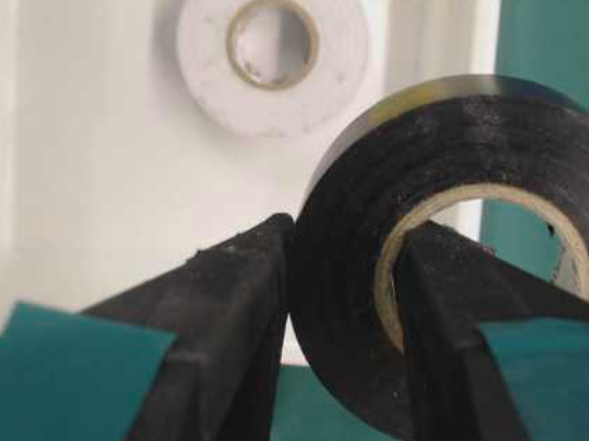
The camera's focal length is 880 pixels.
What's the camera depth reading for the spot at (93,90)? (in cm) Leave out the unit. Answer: 38.0
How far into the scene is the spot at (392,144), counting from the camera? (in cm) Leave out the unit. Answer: 14.0
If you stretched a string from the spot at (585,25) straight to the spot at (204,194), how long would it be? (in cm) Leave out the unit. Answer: 17.4
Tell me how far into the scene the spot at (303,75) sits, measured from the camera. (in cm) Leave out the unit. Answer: 34.9
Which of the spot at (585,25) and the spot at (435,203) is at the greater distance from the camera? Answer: spot at (585,25)
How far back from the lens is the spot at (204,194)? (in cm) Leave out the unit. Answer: 38.2
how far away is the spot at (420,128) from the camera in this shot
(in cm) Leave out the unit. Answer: 13.8
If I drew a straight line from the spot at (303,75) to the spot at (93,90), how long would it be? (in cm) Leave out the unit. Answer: 9.4
